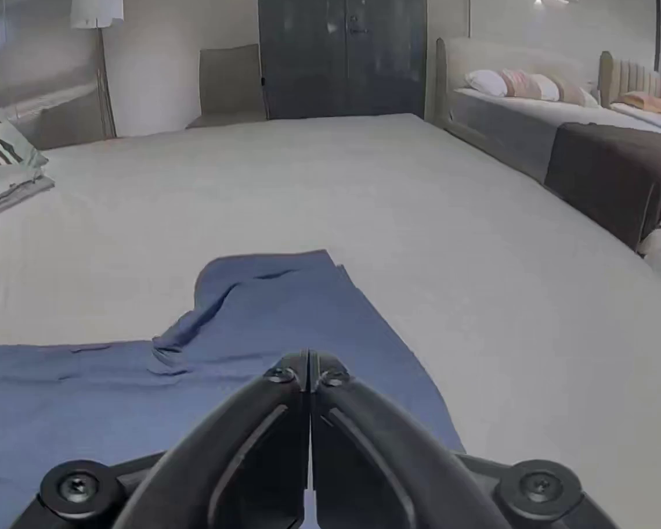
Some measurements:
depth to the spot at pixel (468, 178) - 63.8 centimetres
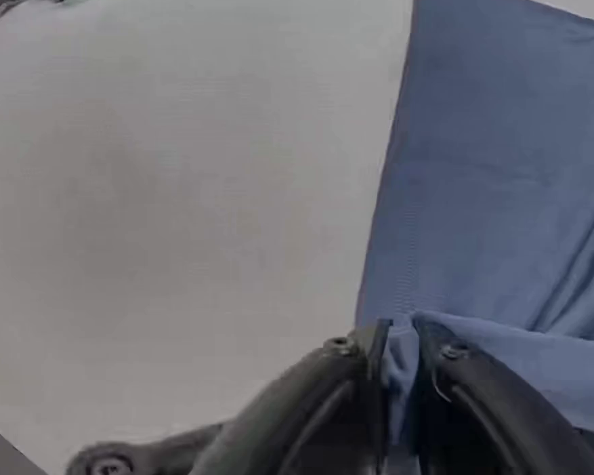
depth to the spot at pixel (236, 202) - 18.9 centimetres
